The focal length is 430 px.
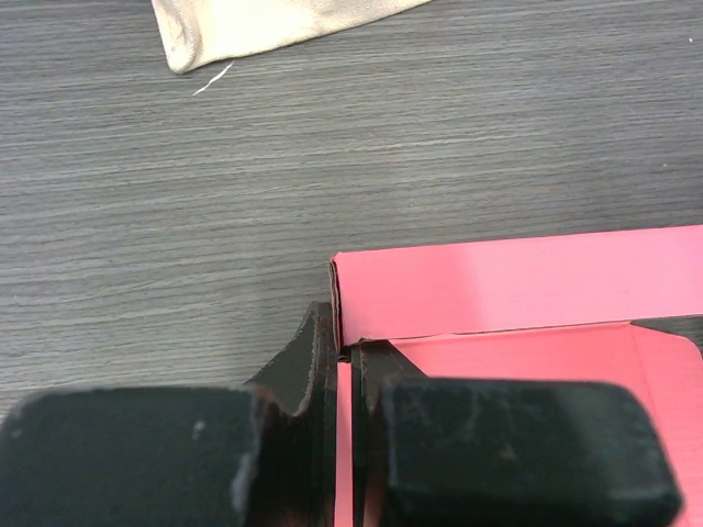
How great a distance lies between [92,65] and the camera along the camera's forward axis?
0.684ft

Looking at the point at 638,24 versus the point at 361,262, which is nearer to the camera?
the point at 361,262

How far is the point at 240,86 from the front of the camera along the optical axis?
206 millimetres

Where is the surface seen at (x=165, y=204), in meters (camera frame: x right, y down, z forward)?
(-0.084, -0.028, 0.193)

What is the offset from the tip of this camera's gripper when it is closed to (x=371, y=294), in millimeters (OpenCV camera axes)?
(8, -11, -47)

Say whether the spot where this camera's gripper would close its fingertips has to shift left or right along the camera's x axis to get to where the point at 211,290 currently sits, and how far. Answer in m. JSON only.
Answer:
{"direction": "left", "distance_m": 0.057}

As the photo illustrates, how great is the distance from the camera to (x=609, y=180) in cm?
19.6

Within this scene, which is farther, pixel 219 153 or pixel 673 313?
pixel 219 153

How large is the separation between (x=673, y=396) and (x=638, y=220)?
3.00 inches

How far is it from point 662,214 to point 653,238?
111 mm

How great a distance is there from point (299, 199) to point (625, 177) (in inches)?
5.89

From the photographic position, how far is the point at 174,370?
178 mm

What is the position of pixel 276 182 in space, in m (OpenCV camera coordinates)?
(-0.035, -0.038, 0.196)

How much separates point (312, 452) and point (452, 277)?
5.9 cm

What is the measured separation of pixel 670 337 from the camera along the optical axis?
0.180 m

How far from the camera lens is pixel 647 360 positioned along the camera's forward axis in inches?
7.01

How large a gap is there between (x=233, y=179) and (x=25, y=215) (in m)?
0.095

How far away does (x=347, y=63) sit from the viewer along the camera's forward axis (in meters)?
0.208

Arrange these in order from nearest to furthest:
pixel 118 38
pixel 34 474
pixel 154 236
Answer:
pixel 34 474 → pixel 154 236 → pixel 118 38

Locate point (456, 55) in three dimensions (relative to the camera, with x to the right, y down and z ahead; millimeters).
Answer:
(51, -103, 209)

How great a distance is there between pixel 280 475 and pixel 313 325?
76mm

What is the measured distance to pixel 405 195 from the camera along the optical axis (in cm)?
19.4

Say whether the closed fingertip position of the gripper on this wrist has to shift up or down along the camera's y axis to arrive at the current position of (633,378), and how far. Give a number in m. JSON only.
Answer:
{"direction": "down", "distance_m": 0.028}

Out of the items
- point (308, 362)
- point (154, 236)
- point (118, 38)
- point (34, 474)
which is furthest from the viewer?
point (118, 38)

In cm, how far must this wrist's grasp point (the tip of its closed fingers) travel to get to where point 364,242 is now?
5.0

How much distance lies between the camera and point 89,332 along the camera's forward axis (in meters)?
0.182
